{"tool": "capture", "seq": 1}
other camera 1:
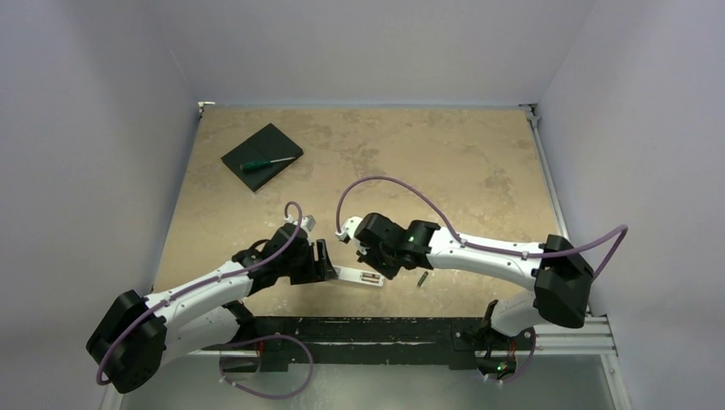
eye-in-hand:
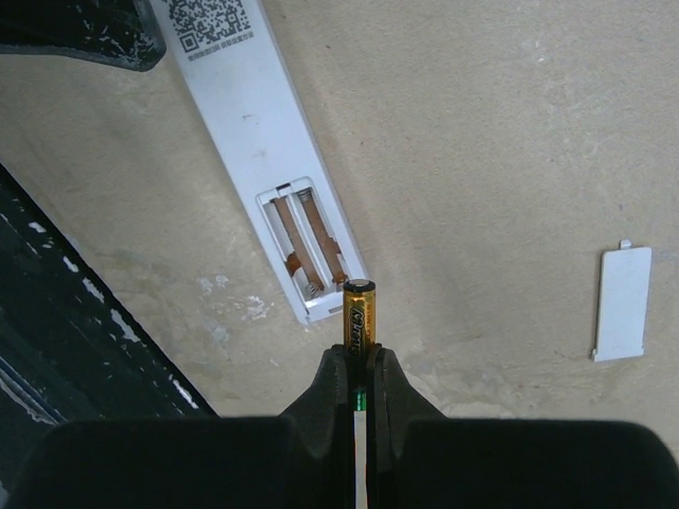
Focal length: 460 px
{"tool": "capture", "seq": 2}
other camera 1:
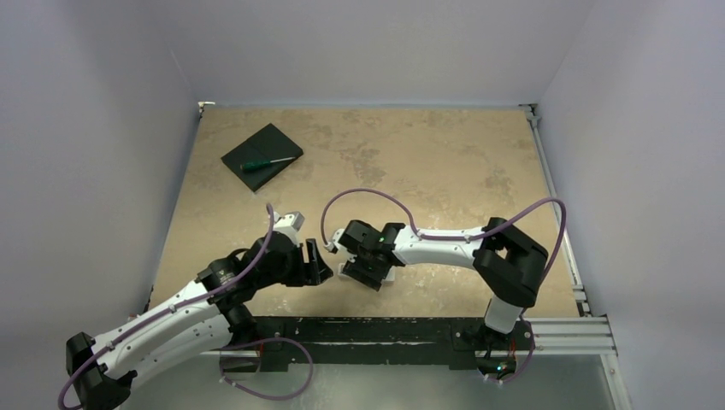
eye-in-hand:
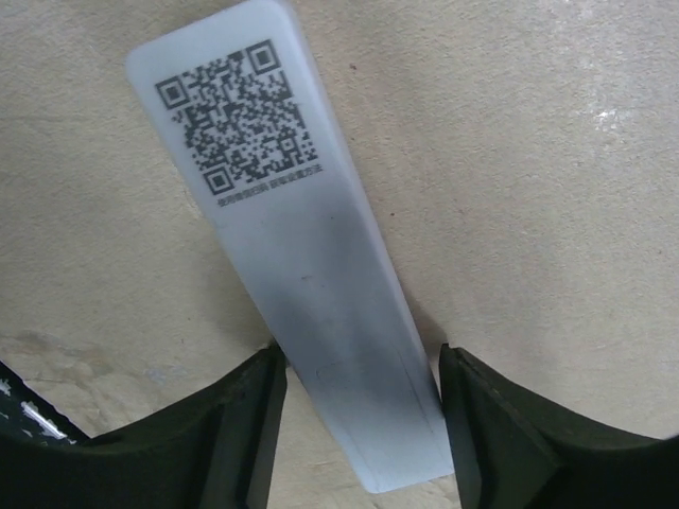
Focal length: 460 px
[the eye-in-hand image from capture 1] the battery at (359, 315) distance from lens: 141 mm
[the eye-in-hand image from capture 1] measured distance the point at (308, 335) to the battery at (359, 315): 91 mm
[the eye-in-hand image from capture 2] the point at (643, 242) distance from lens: 134 mm
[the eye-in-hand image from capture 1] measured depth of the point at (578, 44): 183 mm
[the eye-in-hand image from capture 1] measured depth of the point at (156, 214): 207 mm
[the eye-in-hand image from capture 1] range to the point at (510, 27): 181 mm
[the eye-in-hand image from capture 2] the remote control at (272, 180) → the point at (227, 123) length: 15 mm
